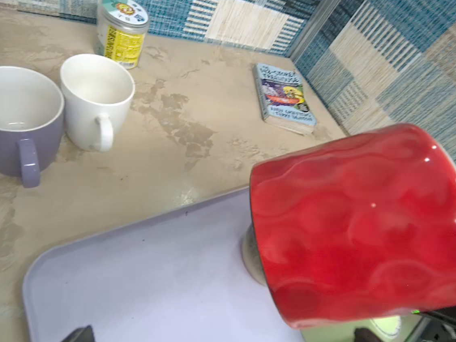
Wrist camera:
Scanning this photo from bottom to top, which do you reach first, the white mug at pixel x=97, y=84 or the red mug at pixel x=367, y=223?
the red mug
Suppose the picture is reflected across a vertical line. Would the white mug at pixel x=97, y=84 then sit to the right or left of the red mug at pixel x=367, y=223?
right
If a flash went off at the camera, which object would its light reach first, the red mug at pixel x=367, y=223 or the white mug at pixel x=97, y=84?
the red mug
If I crop the image to keep only what lies left of the gripper, will the red mug at pixel x=367, y=223 still be in the crop?
no
If a laser pointer held at the white mug at pixel x=97, y=84 put its dot on the lavender mug at pixel x=10, y=99, in which direction across the image was it shining, right or left?
left
